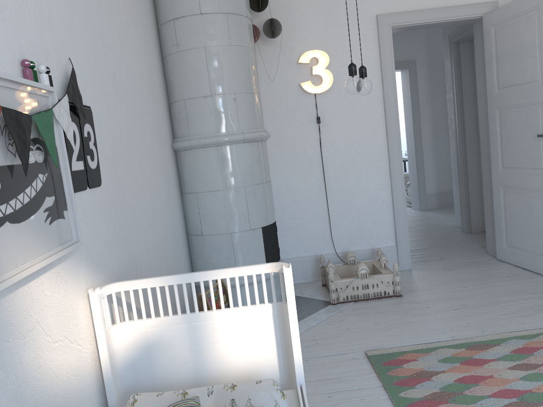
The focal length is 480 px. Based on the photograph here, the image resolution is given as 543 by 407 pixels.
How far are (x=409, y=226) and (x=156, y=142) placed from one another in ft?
13.0

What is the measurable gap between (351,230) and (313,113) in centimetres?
106

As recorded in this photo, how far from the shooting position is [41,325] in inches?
49.4

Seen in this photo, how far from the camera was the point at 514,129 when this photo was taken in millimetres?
3733

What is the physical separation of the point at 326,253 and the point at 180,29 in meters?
2.16

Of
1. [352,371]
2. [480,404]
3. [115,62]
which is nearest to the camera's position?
[480,404]

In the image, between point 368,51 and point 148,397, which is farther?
point 368,51

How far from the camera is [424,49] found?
22.7 ft

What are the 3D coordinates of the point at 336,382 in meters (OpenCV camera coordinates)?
(0.33, 0.91, 2.41)

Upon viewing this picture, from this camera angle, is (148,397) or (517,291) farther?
(517,291)

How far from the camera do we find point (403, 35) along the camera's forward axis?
6.79m

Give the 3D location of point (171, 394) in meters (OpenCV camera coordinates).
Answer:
(-0.33, 0.63, 1.56)

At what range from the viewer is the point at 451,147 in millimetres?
5593

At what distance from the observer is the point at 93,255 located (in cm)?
169

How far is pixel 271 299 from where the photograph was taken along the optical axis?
3596mm

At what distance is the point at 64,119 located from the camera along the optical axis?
1502 millimetres

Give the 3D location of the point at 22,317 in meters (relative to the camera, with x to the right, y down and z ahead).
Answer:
(-0.61, 0.28, 1.17)

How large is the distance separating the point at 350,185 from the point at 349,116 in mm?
591

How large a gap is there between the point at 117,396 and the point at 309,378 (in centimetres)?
116

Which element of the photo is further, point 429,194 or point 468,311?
point 429,194

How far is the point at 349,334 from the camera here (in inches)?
117

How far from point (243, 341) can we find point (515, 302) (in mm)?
2270

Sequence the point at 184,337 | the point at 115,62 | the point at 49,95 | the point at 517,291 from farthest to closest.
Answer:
the point at 517,291
the point at 115,62
the point at 184,337
the point at 49,95
